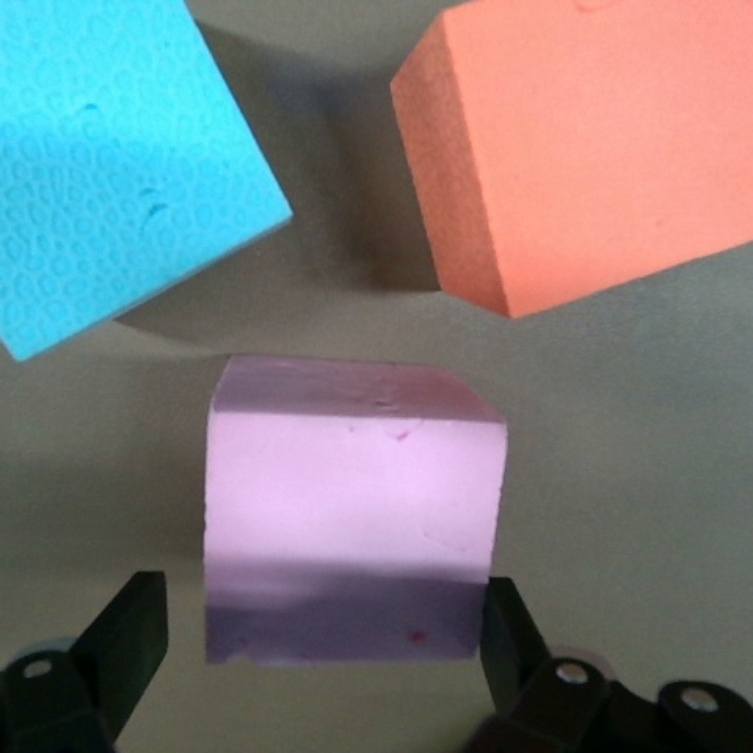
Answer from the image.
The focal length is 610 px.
(1) Taking the light blue block at pixel (66, 141) as the fixed target, in which direction, right or left, must the pink block at pixel (355, 474) travel within the frame?
Solution: left
(2) Direction check: does moving the pink block at pixel (355, 474) to the orange block at pixel (589, 137) mean going left or right in the image?
Solution: right
(3) Toward the orange block at pixel (589, 137), does the pink block at pixel (355, 474) need to move up or down in the image?
Solution: up
(4) In the photo, compared with the pink block at pixel (355, 474), is the light blue block at pixel (66, 141) down or up?
Solution: up
